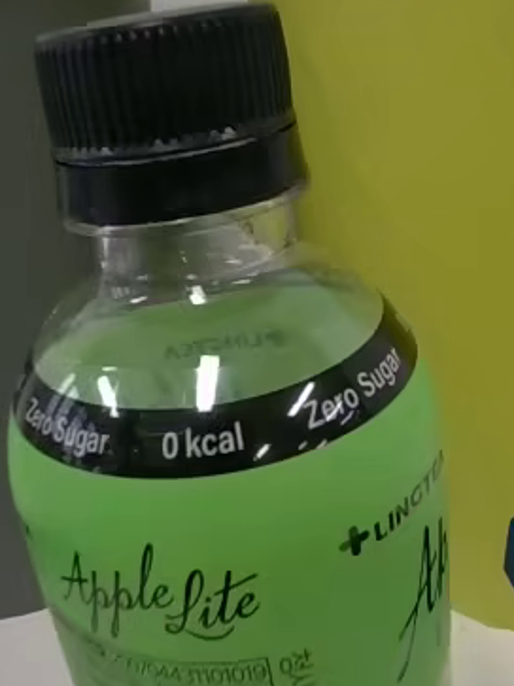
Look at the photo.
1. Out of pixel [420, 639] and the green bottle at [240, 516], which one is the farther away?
pixel [420, 639]
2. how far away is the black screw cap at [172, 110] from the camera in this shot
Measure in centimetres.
8
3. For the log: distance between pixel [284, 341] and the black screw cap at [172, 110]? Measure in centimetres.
3
